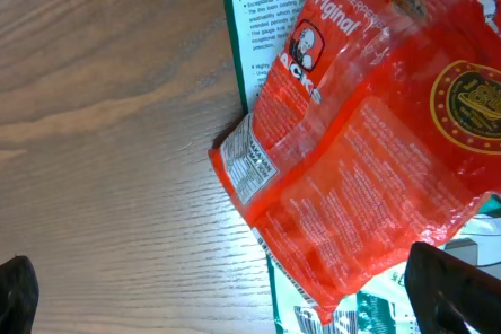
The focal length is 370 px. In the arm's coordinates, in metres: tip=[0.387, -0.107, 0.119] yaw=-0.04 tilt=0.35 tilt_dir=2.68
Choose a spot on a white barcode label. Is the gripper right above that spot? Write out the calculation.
White barcode label: pixel (249, 166)
Where the gripper would land: (263, 184)
Error right in the image ≈ -0.007 m
Error up in the image ≈ 0.006 m
Image right, in the arm's axes = (cos(yaw), sin(yaw)) = (cos(-0.04), sin(-0.04)) = (0.999, -0.040)
Image up, in the arm's axes = (-sin(yaw), cos(yaw)) = (0.040, 0.999)
Move = error right × image right + error up × image up = -0.007 × (0.999, -0.040) + 0.006 × (0.040, 0.999) = (-0.007, 0.006) m
New position = tip + move = (0.387, -0.107) + (-0.007, 0.006) = (0.380, -0.101) m
Length of the move = √((-0.007)² + 0.006²) = 0.009 m
Lined up (within 0.02 m)? 0.009 < 0.02, so yes
